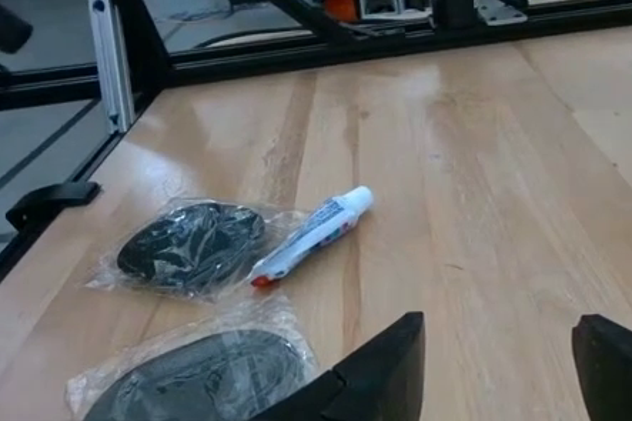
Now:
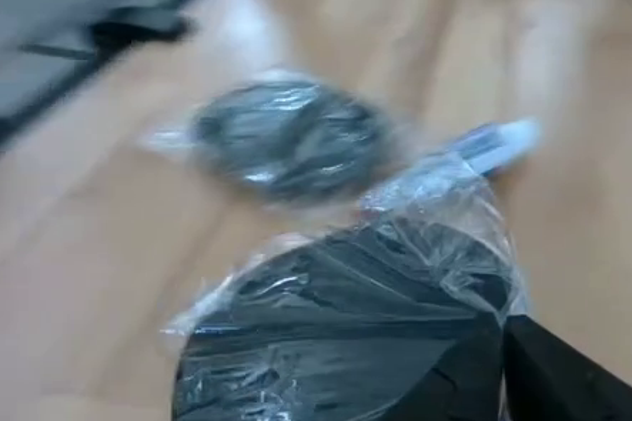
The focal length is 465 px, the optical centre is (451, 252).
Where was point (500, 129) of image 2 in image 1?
[338, 199]
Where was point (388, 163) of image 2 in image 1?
[265, 245]
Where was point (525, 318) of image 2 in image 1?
on the gripper
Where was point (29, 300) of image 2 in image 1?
[12, 414]
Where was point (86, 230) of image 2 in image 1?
[45, 357]
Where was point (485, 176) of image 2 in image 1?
[338, 234]
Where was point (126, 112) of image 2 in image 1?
[59, 266]
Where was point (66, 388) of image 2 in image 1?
out of view
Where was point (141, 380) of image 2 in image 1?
out of view
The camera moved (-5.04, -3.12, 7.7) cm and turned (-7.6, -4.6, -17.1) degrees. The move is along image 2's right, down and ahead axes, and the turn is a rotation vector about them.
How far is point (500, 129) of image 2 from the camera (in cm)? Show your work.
In image 1: (338, 199)
Lens distortion: small
With the camera's turn undone = (338, 199) rotated by (7.6, 4.6, 17.1) degrees = (404, 111)
Parallax in x = 404 - 500 = -96 px
Pixels from centre = 404 - 451 = -47 px
Depth = (focal length * move right - pixels from centre * move ahead) / parallax = (465 * (-5.04) - (-47) * 7.7) / (-96) = (-2343.6 - (-361.9)) / (-96) = -1981.7 / (-96) = 20.6 cm
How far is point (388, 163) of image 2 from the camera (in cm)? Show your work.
In image 1: (265, 245)
Lens distortion: small
With the camera's turn undone = (265, 245) rotated by (7.6, 4.6, 17.1) degrees = (323, 136)
Parallax in x = 323 - 388 = -65 px
Pixels from centre = 323 - 451 = -128 px
Depth = (focal length * move right - pixels from centre * move ahead) / parallax = (465 * (-5.04) - (-128) * 7.7) / (-65) = (-2343.6 - (-985.6)) / (-65) = -1358 / (-65) = 20.9 cm
